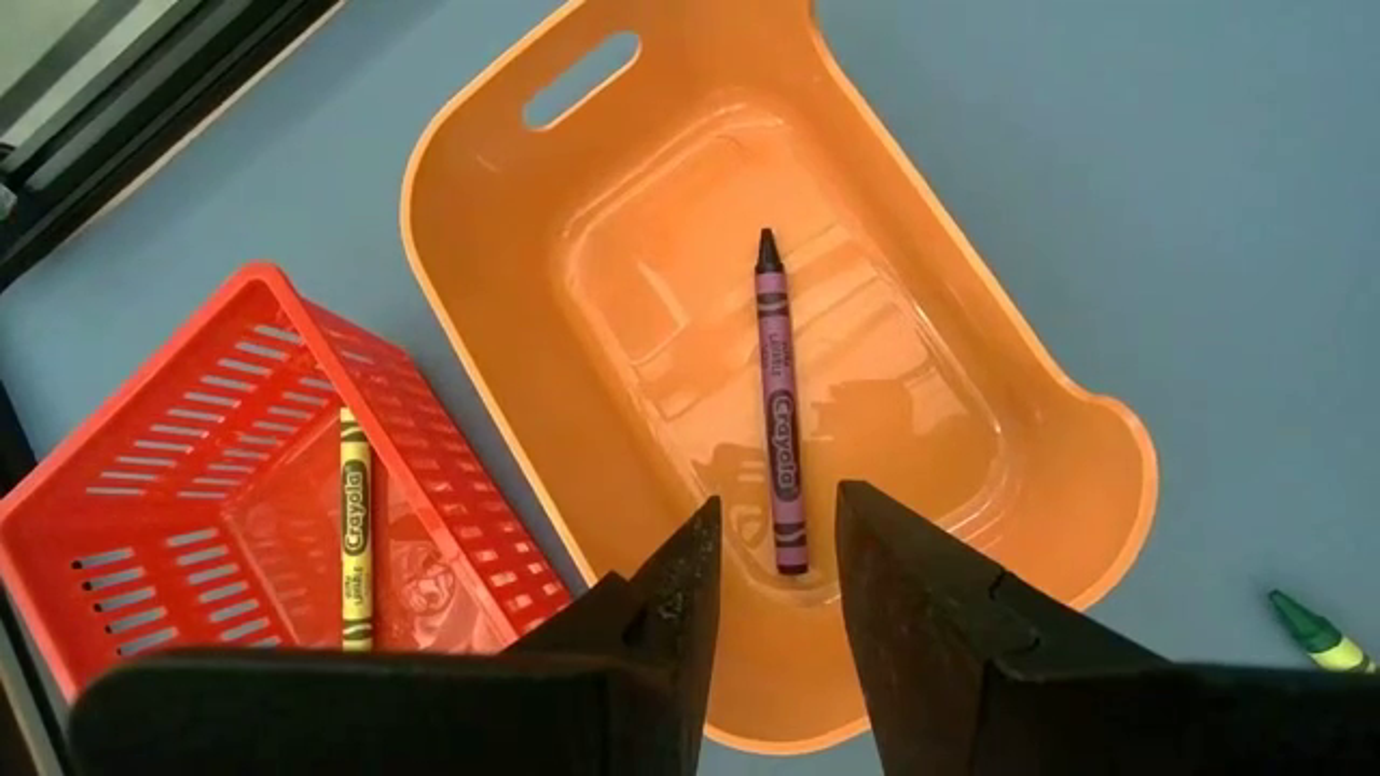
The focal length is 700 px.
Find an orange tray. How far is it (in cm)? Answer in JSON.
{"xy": [583, 223], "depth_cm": 20.6}
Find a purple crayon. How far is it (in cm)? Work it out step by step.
Pixel: (773, 302)
Edge pixels: (768, 229), (792, 575)
Apparent size = √((792 - 768)² + (575 - 229)²) = 347 px
Physical size ≈ 9.4 cm
Distance = focal length · physical size / apparent size = 700 · 9.4 / 347 = 19.0 cm
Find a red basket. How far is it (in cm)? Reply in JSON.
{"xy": [169, 546], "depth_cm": 21.8}
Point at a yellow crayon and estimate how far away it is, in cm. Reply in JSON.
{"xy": [356, 466], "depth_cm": 22.2}
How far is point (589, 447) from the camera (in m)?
0.173
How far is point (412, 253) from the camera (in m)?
0.154
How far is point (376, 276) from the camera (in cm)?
22.9
